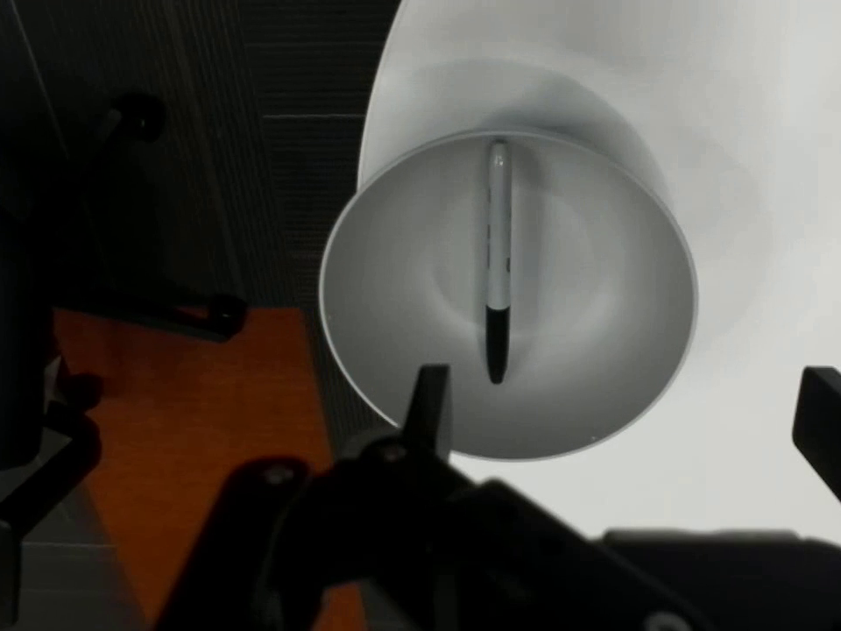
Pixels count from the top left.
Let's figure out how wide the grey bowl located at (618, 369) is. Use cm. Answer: 17.2 cm wide.
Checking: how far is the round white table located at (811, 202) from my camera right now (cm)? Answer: Somewhere near 32.6 cm.
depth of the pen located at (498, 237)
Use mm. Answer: Close to 317 mm.
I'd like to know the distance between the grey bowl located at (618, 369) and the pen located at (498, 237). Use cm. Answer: About 9.7 cm apart.
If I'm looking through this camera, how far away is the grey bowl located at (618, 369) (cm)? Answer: Around 34.3 cm.
